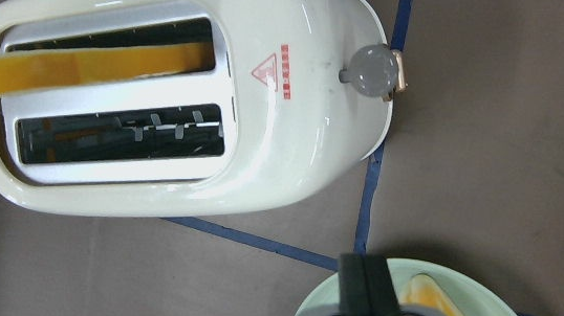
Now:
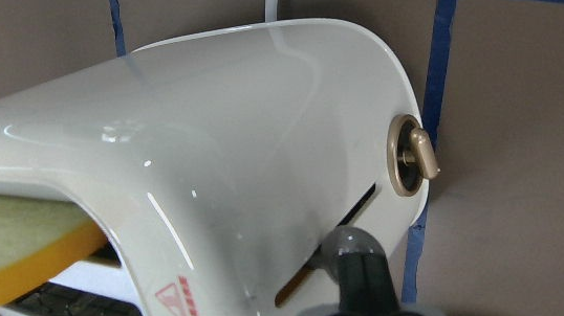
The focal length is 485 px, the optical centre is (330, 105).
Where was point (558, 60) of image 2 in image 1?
[480, 22]
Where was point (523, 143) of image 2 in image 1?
[457, 84]
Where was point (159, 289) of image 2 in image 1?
[258, 65]
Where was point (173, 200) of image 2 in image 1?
out of view
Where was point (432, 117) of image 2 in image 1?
hidden
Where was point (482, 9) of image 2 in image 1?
out of view
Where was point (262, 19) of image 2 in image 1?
out of view
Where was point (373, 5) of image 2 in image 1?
out of view
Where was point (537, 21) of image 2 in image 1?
out of view
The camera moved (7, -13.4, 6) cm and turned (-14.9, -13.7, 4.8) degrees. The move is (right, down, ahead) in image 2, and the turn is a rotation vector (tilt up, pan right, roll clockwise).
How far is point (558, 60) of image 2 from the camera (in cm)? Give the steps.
In image 1: (480, 22)
Lens distortion: small
Corrected for the turn = (480, 22) rotated by (14.9, 13.7, -4.8) degrees = (627, -158)
Disparity in y = -158 - 60 = -218 px
Pixels from centre = -158 - 105 = -263 px
Depth = (focal length * move down - pixels from centre * move ahead) / disparity = (485 * (-13.4) - (-263) * 6) / (-218) = (-6499 - (-1578)) / (-218) = -4921 / (-218) = 22.6 cm
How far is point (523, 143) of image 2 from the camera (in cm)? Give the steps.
In image 1: (457, 84)
Lens distortion: small
Corrected for the turn = (457, 84) rotated by (14.9, 13.7, -4.8) degrees = (595, -74)
Disparity in y = -74 - 143 = -217 px
Pixels from centre = -74 - 105 = -179 px
Depth = (focal length * move down - pixels from centre * move ahead) / disparity = (485 * (-13.4) - (-179) * 6) / (-217) = (-6499 - (-1074)) / (-217) = -5425 / (-217) = 25.0 cm
